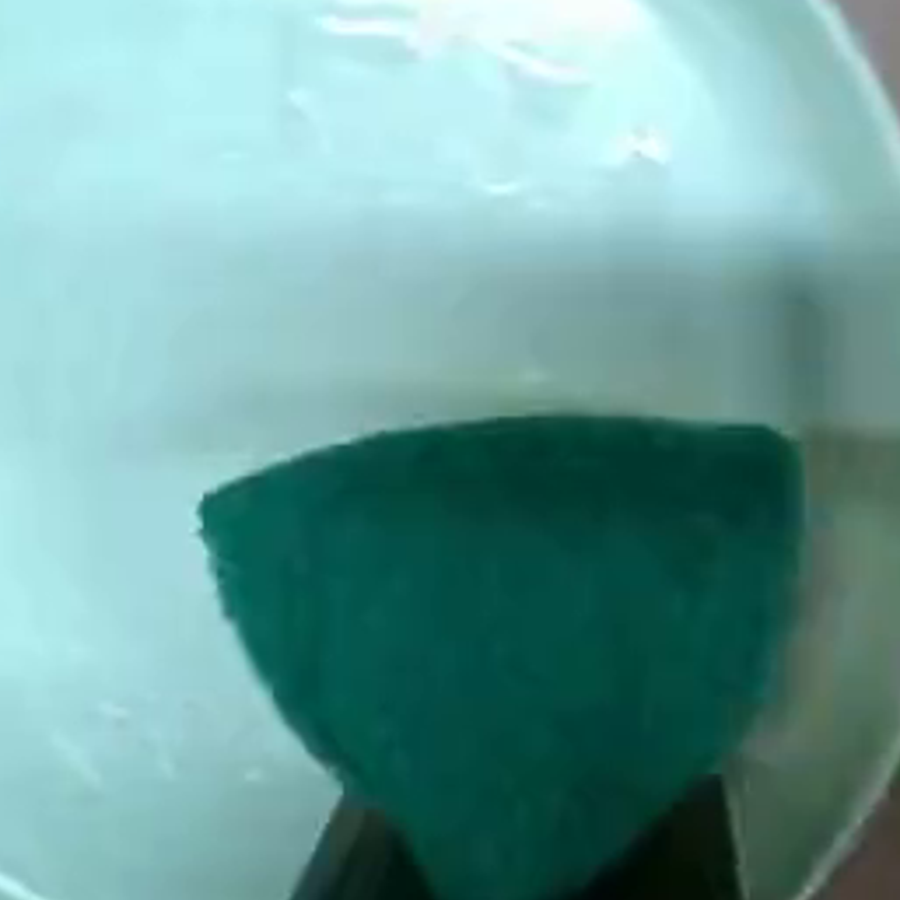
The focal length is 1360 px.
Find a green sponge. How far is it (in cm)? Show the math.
Pixel: (520, 618)
Edges: (290, 728), (795, 560)
Span in the image = √((795 − 290)² + (728 − 560)²) = 532 px
Real span ≈ 5.2 cm
Distance = focal length × real span / span in the image = 1360 × 5.2 / 532 = 13.3 cm
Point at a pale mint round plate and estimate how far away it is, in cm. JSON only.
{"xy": [145, 64], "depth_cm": 16.8}
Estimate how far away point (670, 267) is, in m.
0.17
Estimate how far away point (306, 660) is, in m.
0.13
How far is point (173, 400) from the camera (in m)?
0.18
